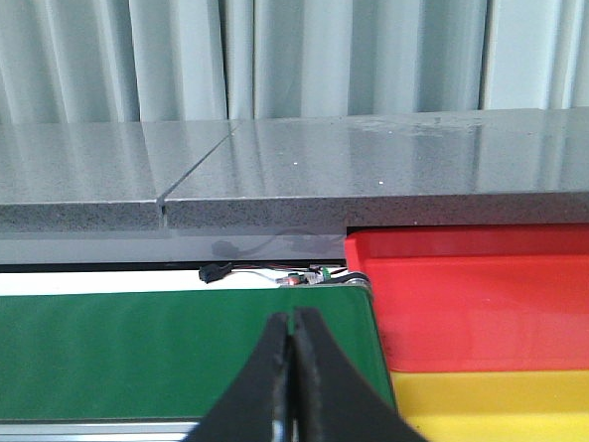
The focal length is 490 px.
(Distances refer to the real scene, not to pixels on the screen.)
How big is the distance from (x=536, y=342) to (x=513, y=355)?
32 mm

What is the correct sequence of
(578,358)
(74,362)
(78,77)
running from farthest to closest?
(78,77) → (578,358) → (74,362)

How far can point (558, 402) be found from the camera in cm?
36.4

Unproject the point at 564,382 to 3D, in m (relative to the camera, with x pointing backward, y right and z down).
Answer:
(-0.363, 0.196, 0.118)

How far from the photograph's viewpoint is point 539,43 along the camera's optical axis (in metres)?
1.081

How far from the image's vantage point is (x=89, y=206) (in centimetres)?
58.5

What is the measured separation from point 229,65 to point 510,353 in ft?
2.990

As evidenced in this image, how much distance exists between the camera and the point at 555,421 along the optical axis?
358 millimetres

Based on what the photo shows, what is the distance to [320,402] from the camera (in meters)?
0.076

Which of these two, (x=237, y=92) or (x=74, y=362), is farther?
(x=237, y=92)

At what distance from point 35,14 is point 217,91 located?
1.557 ft

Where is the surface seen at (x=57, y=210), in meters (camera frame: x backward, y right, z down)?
(-0.590, -0.286, -0.013)

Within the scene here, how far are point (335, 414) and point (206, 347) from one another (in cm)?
29.0

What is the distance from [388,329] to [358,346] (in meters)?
0.137

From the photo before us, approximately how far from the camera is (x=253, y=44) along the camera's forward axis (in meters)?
1.113

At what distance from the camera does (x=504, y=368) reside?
0.371m

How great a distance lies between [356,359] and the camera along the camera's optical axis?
328mm

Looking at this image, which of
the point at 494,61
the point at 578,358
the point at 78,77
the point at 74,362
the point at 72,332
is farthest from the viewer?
the point at 78,77

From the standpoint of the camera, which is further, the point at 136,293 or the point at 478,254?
the point at 478,254

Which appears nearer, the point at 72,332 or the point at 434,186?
the point at 72,332

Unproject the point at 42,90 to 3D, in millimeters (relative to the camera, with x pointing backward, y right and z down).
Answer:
(-1227, -634, -327)

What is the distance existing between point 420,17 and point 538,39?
0.259m

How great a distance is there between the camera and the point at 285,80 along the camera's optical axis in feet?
3.805
